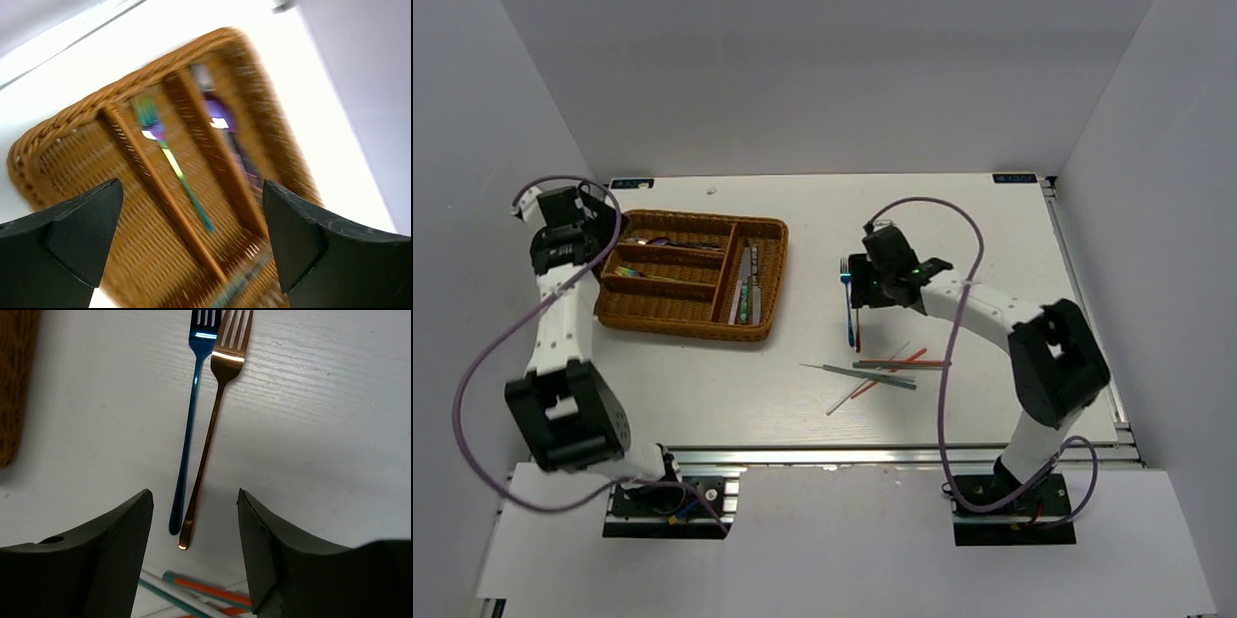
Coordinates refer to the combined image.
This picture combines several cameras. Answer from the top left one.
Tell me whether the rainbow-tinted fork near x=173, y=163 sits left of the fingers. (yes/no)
yes
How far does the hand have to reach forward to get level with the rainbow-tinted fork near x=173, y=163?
Around 124 mm forward.
